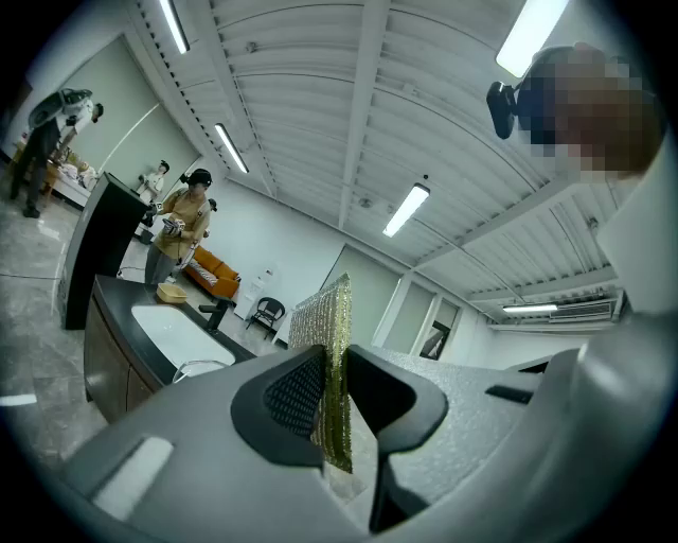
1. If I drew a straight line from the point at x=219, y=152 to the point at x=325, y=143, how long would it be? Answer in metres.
3.42
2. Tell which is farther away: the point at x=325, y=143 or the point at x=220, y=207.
point at x=220, y=207
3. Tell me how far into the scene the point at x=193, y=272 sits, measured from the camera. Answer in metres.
2.68
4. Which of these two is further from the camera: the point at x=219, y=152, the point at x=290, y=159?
point at x=219, y=152
